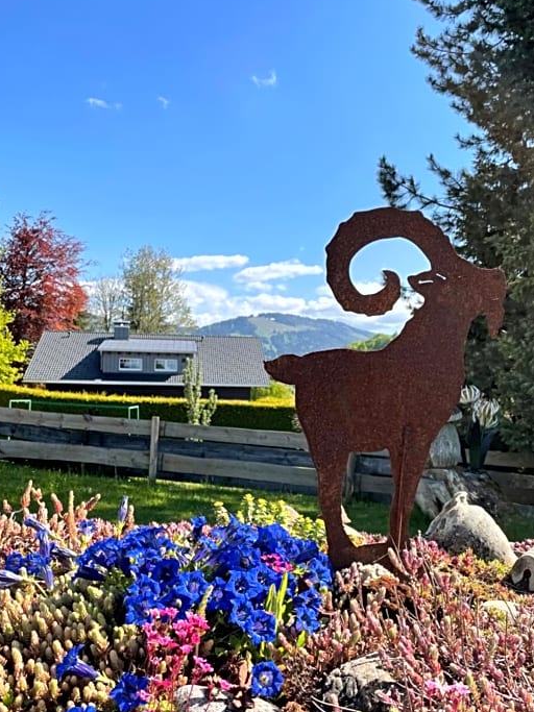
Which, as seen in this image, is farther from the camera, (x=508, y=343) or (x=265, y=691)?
(x=508, y=343)

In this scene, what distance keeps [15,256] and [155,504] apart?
90.0 ft

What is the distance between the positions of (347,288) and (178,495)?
5674 millimetres

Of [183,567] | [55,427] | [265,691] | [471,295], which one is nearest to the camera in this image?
[265,691]

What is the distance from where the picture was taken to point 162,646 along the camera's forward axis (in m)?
2.25

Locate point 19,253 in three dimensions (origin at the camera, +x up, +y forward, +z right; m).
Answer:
(4.72, 32.56, -11.50)

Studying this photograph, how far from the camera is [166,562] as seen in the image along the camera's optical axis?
2527 millimetres

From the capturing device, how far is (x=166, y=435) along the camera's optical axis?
9.35 metres

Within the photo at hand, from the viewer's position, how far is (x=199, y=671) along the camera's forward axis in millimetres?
2187

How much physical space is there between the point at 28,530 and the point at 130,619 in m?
1.78

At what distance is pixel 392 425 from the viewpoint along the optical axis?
3.28m

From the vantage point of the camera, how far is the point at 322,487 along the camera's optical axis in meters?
3.25

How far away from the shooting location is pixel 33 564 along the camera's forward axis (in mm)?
2991

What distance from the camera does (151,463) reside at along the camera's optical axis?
909 centimetres

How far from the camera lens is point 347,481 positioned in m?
8.39

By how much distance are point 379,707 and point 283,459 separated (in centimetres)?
666

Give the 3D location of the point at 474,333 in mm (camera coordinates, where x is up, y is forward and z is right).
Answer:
(303, 9321, 2788)

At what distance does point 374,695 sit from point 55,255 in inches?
1306

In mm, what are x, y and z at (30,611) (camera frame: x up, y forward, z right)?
(-981, 2619, -906)

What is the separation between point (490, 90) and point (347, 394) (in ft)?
23.5

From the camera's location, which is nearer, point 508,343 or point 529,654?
point 529,654

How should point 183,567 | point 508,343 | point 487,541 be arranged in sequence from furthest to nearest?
point 508,343, point 487,541, point 183,567

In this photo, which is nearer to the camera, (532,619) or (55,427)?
(532,619)
